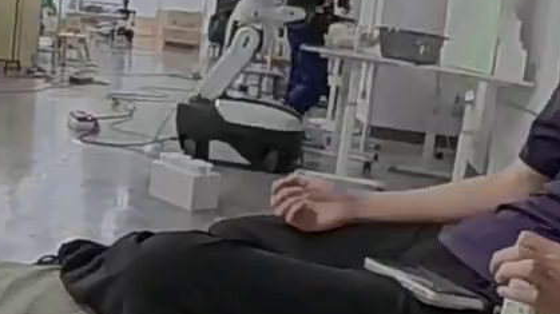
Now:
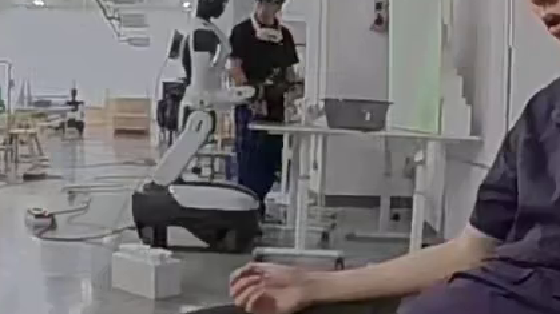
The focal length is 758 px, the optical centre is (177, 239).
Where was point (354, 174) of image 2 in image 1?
[402, 107]
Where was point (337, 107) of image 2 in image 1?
[392, 37]
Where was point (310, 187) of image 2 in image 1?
[357, 116]
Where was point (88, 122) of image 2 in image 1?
[139, 32]
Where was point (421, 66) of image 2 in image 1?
[481, 4]
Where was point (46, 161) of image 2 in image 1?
[93, 66]
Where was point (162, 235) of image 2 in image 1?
[204, 148]
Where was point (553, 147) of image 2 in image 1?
out of view
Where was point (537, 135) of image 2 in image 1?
out of view
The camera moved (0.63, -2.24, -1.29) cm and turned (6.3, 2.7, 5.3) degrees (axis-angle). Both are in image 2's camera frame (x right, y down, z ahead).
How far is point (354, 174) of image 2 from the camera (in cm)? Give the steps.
In image 1: (402, 107)
Lens distortion: too large to triangulate
Depth by eye ≈ 531.9 cm
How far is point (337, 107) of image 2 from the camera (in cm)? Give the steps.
In image 1: (392, 37)
Lens distortion: too large to triangulate
Depth by eye ≈ 387.4 cm
